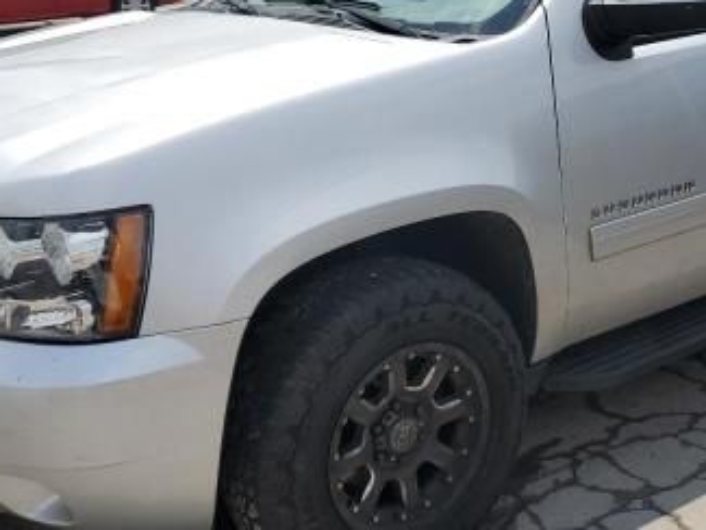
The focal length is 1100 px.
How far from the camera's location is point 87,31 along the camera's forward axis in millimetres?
3597

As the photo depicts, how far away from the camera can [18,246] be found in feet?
7.56

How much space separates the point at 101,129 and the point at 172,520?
0.86 meters

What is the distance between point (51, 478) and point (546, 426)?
1832 millimetres

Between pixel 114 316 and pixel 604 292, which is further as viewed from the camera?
pixel 604 292

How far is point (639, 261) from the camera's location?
308 cm

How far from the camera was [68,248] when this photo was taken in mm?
2282

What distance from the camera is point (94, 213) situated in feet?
7.47

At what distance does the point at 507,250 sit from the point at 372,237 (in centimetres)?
39

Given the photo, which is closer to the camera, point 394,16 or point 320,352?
point 320,352

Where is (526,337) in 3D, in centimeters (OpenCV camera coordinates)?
(47, 20, 299)

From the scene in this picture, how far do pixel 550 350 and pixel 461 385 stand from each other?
0.40 m

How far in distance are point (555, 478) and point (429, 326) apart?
969mm

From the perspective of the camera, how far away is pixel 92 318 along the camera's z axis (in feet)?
7.57

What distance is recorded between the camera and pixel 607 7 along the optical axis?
2.82 metres

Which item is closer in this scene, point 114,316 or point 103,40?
point 114,316

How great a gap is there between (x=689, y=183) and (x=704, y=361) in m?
1.21

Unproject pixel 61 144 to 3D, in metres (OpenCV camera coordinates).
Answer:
(-0.60, -0.25, 2.37)

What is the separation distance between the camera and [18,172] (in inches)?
91.4

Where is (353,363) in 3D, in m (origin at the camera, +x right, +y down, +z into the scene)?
(0.00, 0.22, 2.51)

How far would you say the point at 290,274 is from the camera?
8.27ft
